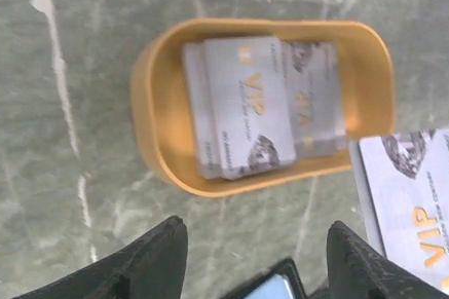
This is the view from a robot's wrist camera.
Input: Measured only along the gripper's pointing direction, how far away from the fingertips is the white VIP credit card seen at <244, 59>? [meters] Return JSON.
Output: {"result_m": 0.154}
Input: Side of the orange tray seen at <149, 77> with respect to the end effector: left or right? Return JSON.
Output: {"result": "left"}
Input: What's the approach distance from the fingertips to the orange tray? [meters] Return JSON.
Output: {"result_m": 0.103}
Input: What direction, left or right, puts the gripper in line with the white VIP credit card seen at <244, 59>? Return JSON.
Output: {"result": "left"}
